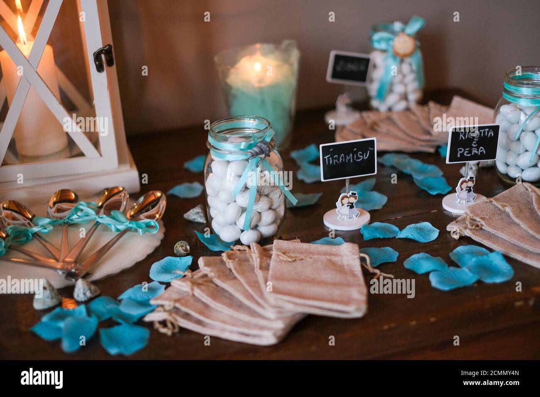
[request] Determine the physical width of the glass jar filled with white almonds at (245, 182). I need it in millimetres.
[reply] 92 millimetres
[request] How long is the glass jar filled with white almonds at (245, 182)? I need it in millimetres.
[reply] 142 millimetres
[request] Along its longest axis, how long is the stack of burlap pouches at (263, 292)? I need it in millimetres.
[reply] 222 millimetres
